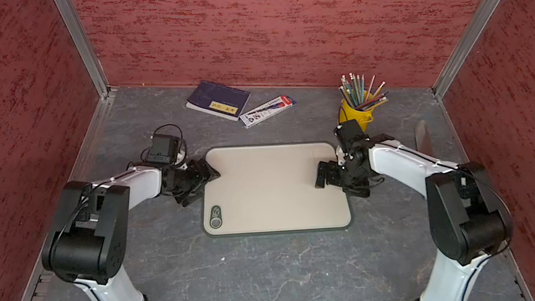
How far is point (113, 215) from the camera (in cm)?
49.4
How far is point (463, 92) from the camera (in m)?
1.149
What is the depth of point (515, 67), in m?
0.914
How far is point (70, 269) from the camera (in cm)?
47.9
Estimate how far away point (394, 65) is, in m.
1.196
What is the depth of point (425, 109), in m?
1.193
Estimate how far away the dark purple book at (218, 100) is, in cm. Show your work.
Physical size ≈ 18.9 cm
Endpoints: (192, 94), (245, 107)
Size in pixels = √((245 - 192)² + (107 - 94)²) = 55 px
Focal length ≈ 350 px
Distance = focal length · physical size / size in pixels = 350 · 18.9 / 55 = 120.3 cm
